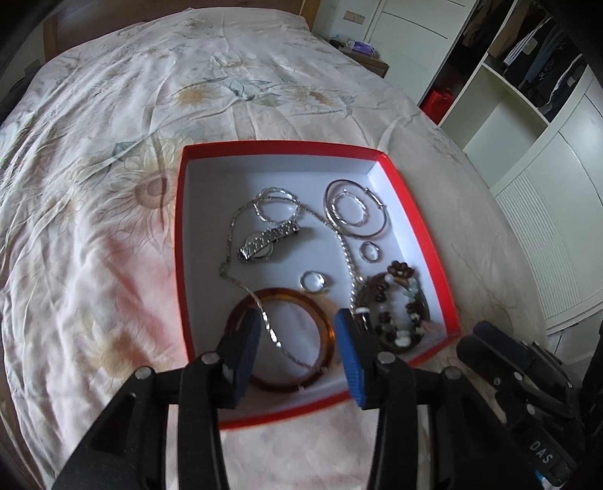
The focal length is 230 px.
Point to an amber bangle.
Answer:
[328,332]

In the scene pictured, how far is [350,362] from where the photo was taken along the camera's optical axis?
0.266 ft

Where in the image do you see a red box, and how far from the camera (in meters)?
(181, 211), 0.144 meters

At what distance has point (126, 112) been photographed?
229 millimetres

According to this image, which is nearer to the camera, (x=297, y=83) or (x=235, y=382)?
(x=235, y=382)

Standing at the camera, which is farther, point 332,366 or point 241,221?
point 241,221

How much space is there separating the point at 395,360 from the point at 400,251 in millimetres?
165

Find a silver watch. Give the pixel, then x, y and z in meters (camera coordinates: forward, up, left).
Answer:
(267,241), at (0.181, 0.010, 0.024)

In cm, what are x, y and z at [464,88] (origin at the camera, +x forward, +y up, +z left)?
(79.4, 94.2, -94.4)

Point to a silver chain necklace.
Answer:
(233,226)

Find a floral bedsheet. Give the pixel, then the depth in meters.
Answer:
(113, 188), 0.168 meters

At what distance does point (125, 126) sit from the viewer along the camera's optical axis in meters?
0.217

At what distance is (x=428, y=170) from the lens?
275 millimetres

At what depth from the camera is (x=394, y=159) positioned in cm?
26.6

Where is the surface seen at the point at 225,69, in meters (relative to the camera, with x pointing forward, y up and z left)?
(0.333, 0.363, 0.145)

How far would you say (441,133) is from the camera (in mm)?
374

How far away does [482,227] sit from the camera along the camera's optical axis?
0.255 metres

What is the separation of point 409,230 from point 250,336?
18.5cm

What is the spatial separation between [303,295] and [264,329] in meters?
0.038

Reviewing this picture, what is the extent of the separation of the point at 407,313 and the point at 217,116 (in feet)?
1.026

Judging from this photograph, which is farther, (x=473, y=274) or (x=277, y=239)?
(x=473, y=274)

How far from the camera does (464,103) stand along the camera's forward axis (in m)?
0.894
